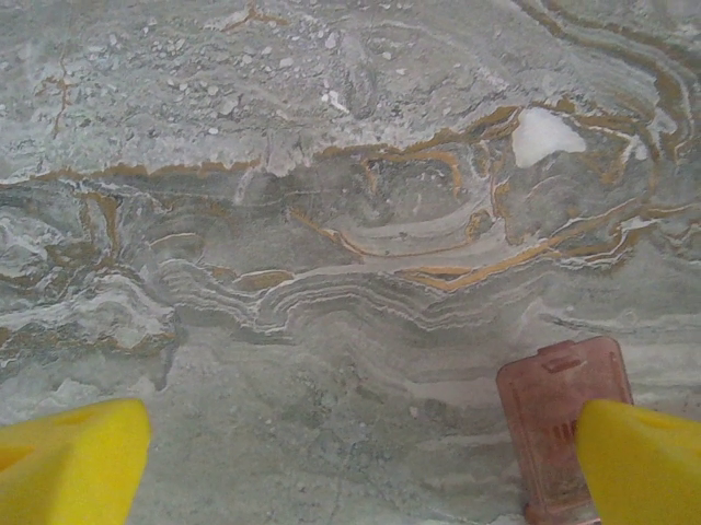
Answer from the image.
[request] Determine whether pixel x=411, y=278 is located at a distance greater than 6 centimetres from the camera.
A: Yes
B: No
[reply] A
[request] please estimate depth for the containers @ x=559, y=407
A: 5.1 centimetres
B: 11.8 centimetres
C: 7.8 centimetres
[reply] B
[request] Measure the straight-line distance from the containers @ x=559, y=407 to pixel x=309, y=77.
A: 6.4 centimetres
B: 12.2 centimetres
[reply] B
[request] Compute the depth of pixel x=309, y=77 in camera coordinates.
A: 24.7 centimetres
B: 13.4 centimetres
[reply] B
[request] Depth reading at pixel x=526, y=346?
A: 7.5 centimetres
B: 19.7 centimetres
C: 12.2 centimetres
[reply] C
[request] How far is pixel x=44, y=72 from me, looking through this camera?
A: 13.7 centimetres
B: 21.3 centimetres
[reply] A
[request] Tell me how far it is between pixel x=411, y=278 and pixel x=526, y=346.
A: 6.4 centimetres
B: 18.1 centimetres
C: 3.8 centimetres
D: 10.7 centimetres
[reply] C
